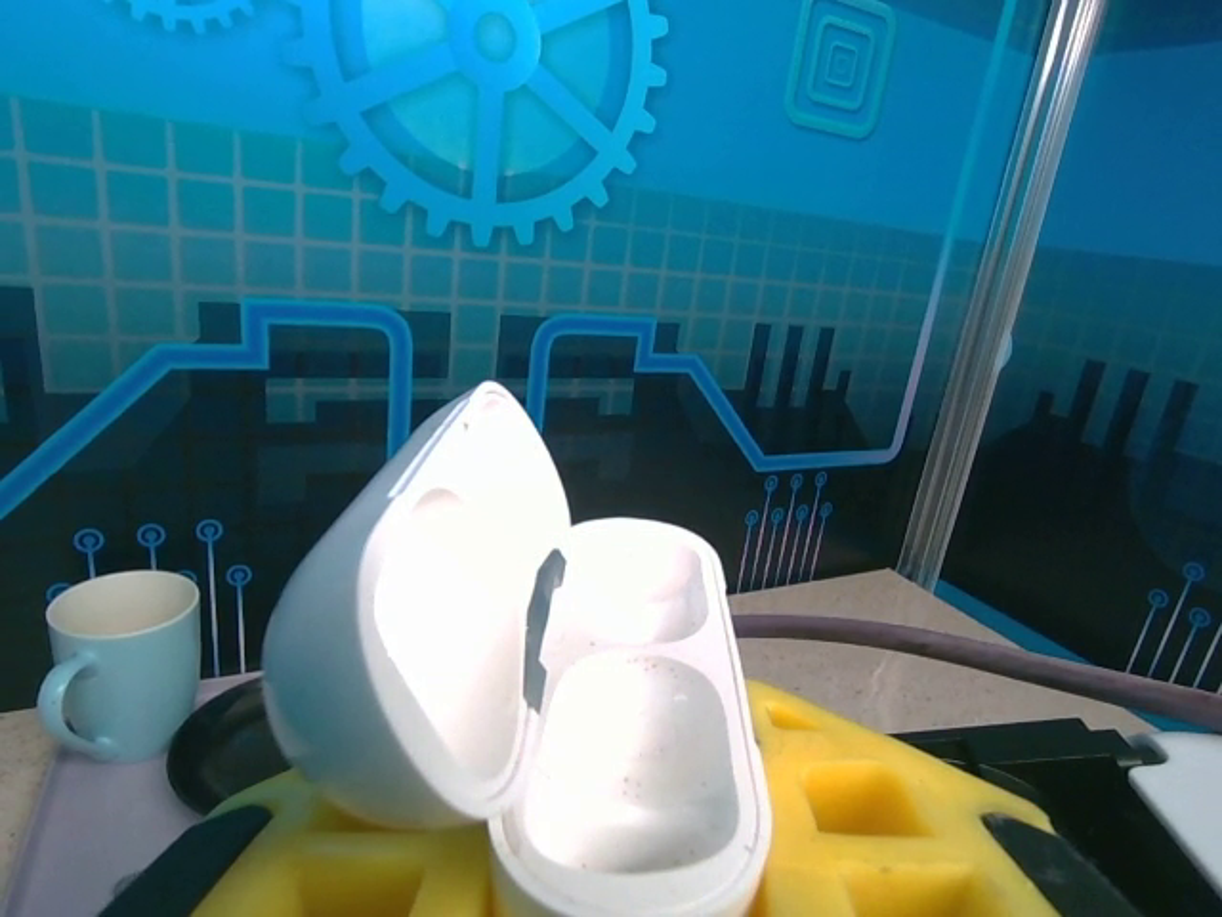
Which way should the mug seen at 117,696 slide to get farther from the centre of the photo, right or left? Left.
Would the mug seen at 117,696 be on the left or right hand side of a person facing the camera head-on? Right.
